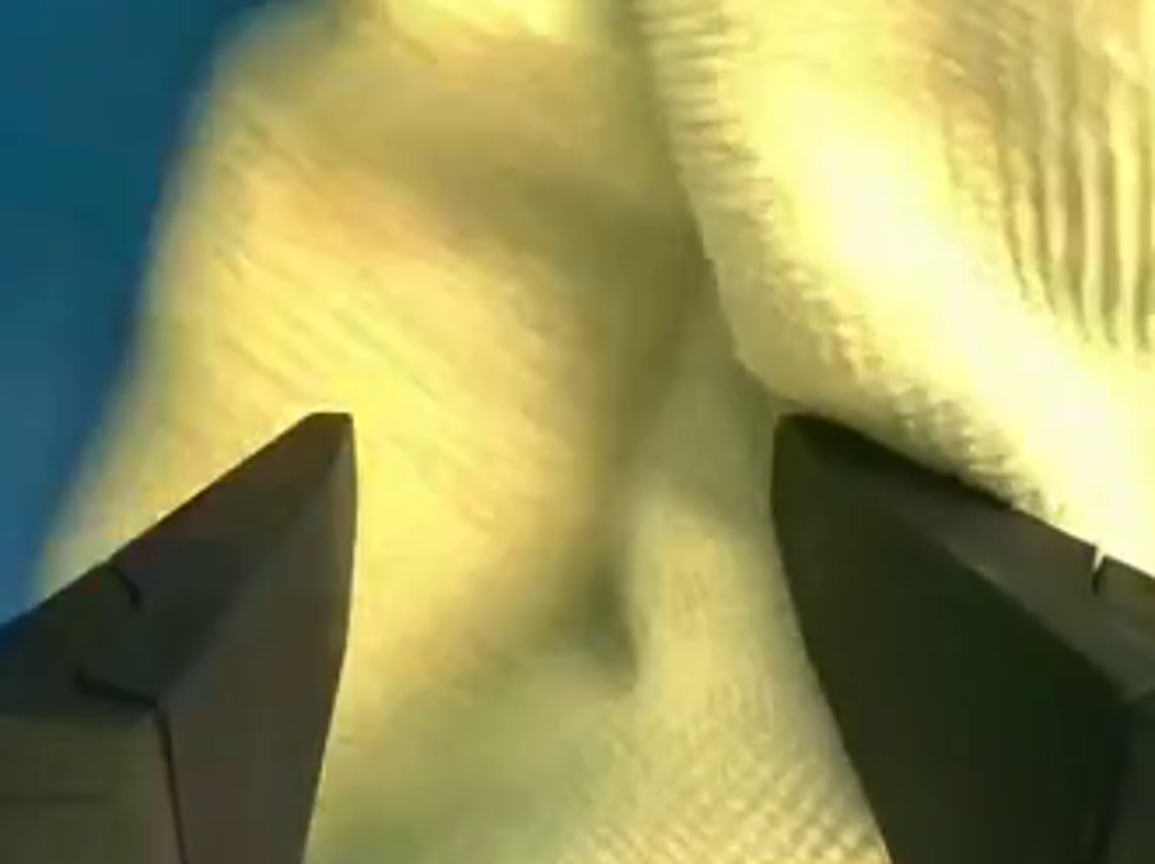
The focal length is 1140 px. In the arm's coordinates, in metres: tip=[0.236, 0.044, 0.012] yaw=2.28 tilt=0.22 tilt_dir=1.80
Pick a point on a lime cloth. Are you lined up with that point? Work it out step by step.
Lime cloth: at (845, 33)
Going straight down, the gripper lands at: (575, 412)
Error right in the picture ≈ 0.020 m
Error up in the picture ≈ 0.041 m
Picture right, in the arm's axes = (cos(yaw), sin(yaw)) = (cos(2.28), sin(2.28)) = (-0.651, 0.759)
Picture up, in the arm's axes = (-sin(yaw), cos(yaw)) = (-0.759, -0.651)
Move = error right × picture right + error up × picture up = 0.020 × (-0.651, 0.759) + 0.041 × (-0.759, -0.651) = (-0.044, -0.012) m
Target = tip + move = (0.236, 0.044) + (-0.044, -0.012) = (0.192, 0.032) m
Distance to move = √((-0.044)² + (-0.012)²) = 0.046 m
Lined up (within 0.02 m)? 0.046 ≥ 0.02, so no
